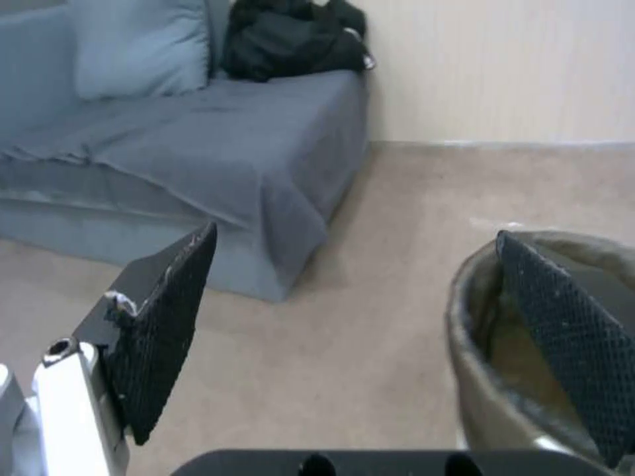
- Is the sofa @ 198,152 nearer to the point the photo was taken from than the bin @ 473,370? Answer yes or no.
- no
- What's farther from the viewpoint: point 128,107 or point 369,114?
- point 369,114
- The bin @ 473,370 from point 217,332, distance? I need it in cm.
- approx. 60.2 cm
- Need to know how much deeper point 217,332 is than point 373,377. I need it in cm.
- approx. 14.5 cm
